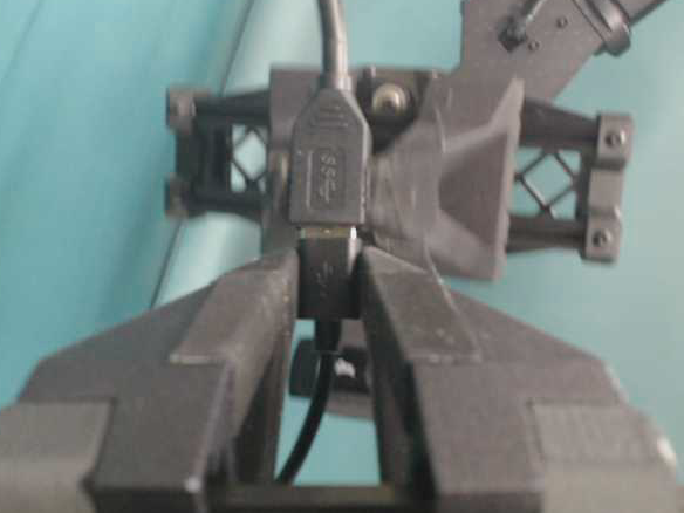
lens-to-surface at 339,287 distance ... 15.9 cm.
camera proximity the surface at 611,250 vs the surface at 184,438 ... The surface at 184,438.
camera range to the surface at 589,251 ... 29.2 cm.
